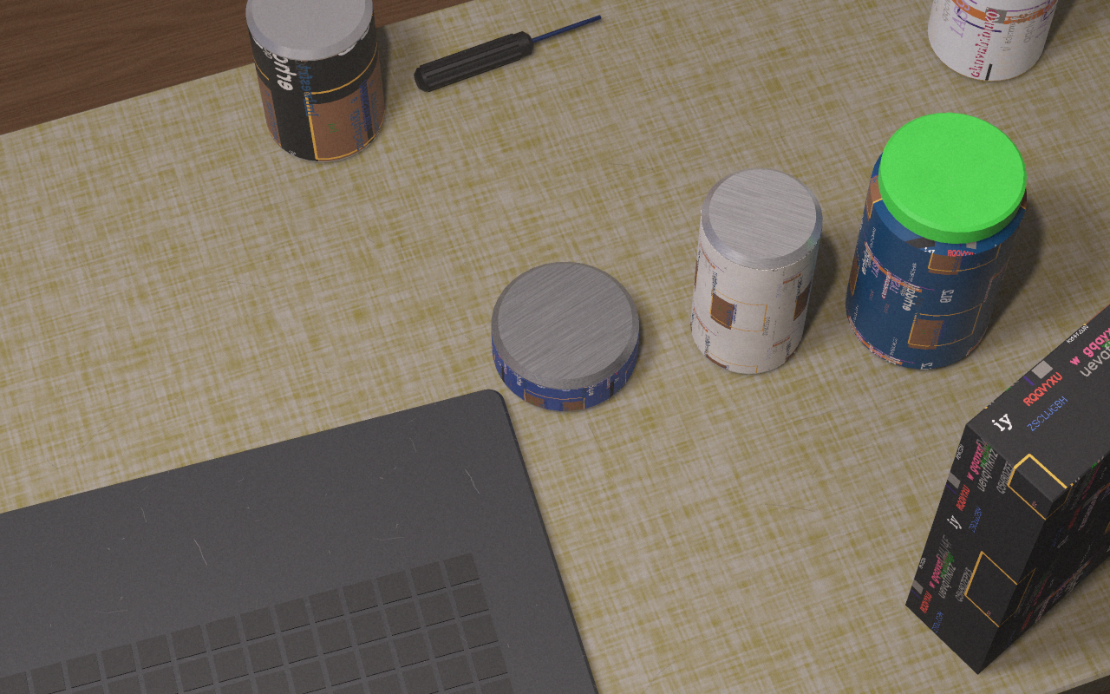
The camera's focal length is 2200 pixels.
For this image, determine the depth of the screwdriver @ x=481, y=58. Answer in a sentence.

That's 1.38 m.

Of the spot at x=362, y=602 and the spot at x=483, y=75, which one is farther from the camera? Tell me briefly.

Looks like the spot at x=483, y=75.

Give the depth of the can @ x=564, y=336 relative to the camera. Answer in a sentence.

I'd estimate 1.25 m.

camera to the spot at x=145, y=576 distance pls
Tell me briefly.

1.20 m.

